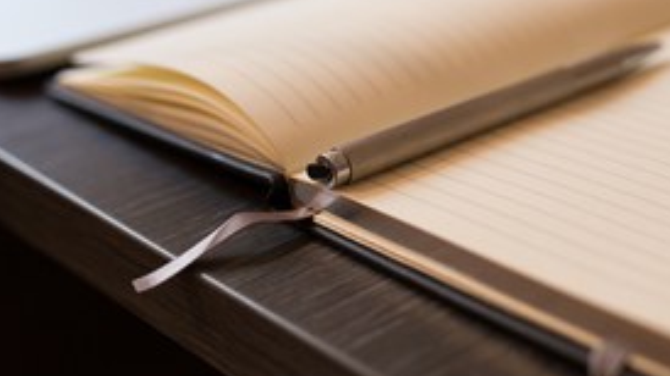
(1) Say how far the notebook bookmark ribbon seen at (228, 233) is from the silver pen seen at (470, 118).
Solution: 3.1 inches
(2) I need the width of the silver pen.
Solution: 0.4 inches
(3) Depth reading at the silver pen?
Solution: 18.1 inches
